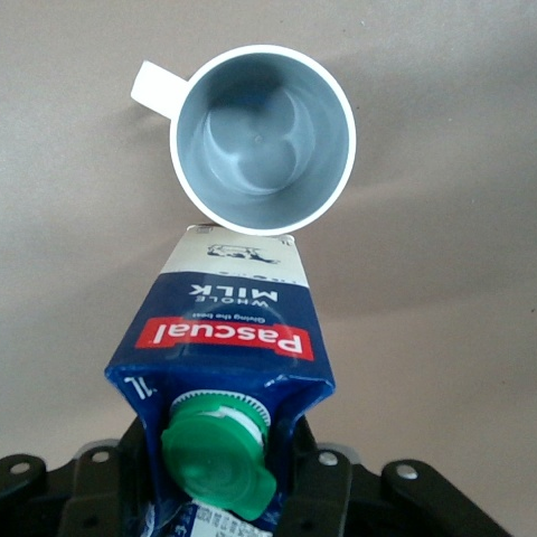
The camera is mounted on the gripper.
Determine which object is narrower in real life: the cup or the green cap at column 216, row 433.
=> green cap
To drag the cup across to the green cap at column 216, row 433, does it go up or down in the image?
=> down
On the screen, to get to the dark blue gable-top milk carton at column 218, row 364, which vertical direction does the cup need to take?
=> down
